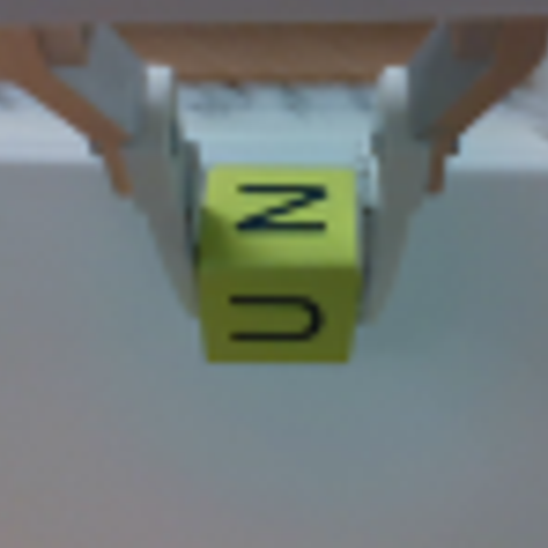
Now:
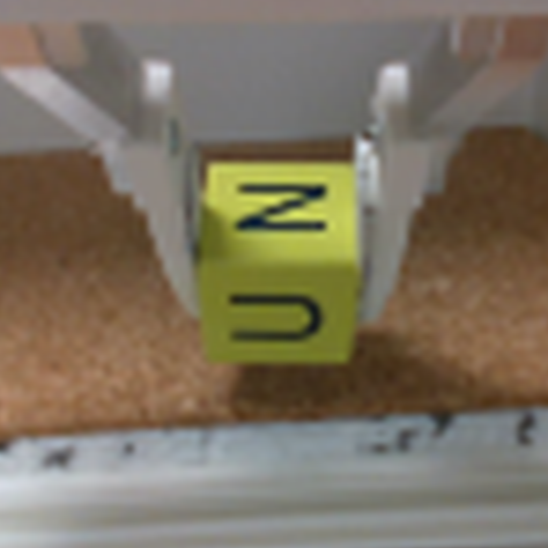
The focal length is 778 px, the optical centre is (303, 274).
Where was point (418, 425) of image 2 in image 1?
[225, 94]
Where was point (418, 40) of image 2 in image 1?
out of view
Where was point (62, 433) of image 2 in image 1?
[1, 79]
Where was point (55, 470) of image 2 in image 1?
out of view
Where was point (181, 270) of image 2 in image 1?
moved
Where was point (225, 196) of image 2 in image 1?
moved
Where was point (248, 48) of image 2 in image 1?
out of view
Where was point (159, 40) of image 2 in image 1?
out of view
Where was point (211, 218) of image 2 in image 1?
moved
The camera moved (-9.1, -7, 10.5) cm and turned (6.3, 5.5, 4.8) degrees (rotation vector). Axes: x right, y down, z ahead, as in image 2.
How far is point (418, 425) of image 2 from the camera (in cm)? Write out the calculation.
In image 1: (225, 94)
Lens distortion: small
Corrected for the turn = (225, 94) rotated by (-6.3, -5.5, -4.8) degrees = (140, 190)
Parallax in x = 140 - 418 = -278 px
Pixels from centre = 140 - 303 = -163 px
Depth = (focal length * move right - pixels from centre * move ahead) / parallax = (778 * (-9.1) - (-163) * 10.5) / (-278) = (-7079.8 - (-1711.5)) / (-278) = -5368.3 / (-278) = 19.3 cm
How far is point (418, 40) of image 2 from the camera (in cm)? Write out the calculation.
In image 1: out of view, so can't triangulate
Depth by eye ~ 49.6 cm
